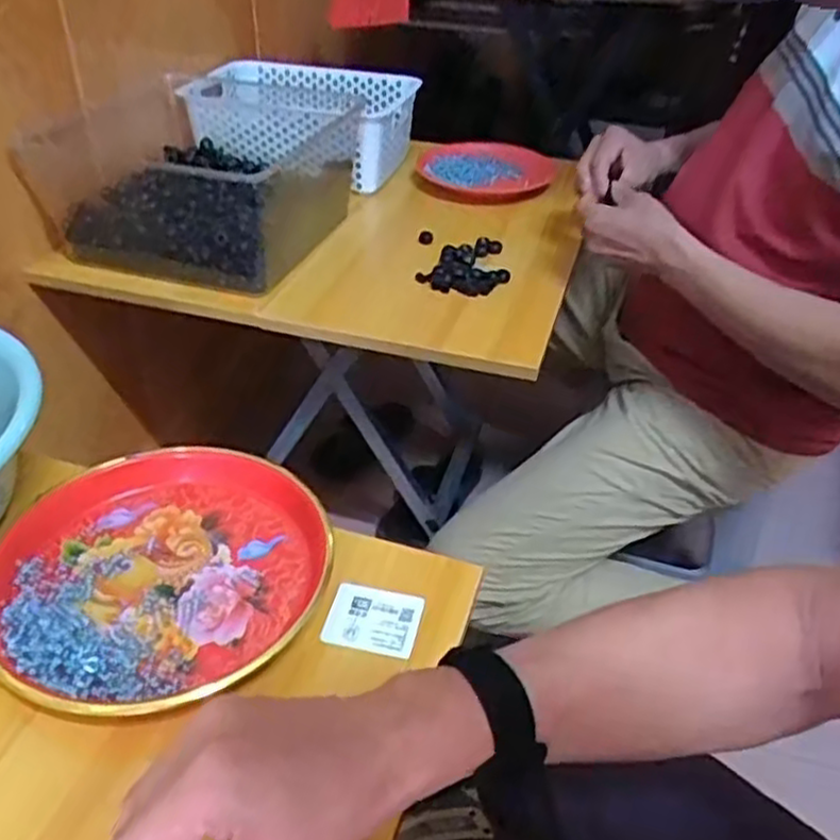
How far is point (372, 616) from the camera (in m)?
0.503
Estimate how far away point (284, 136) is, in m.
1.028
